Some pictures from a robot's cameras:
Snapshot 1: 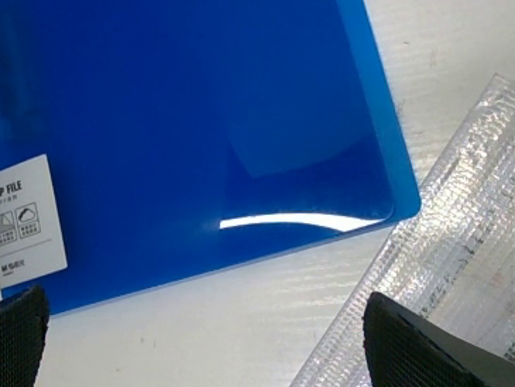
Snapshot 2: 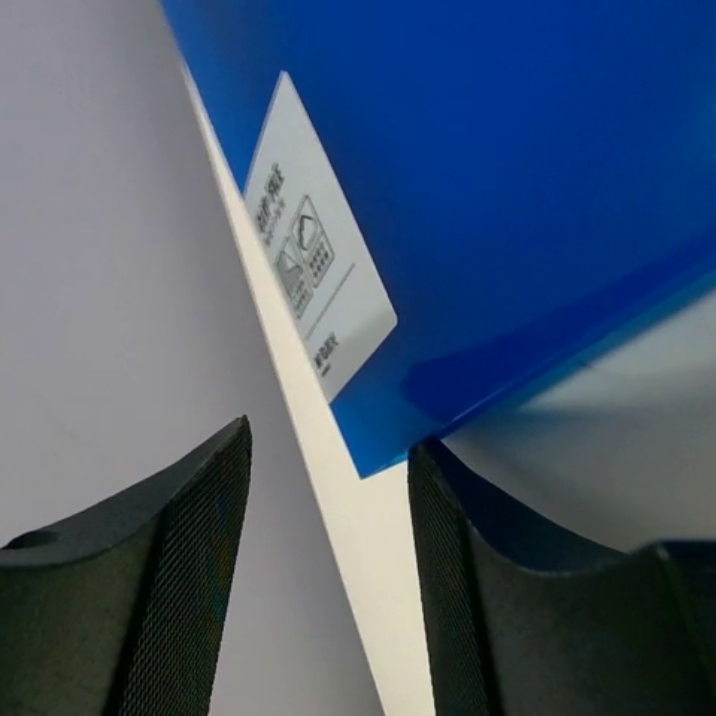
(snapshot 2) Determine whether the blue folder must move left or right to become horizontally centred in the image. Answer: Left
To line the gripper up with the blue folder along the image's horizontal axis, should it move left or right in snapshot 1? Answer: Left
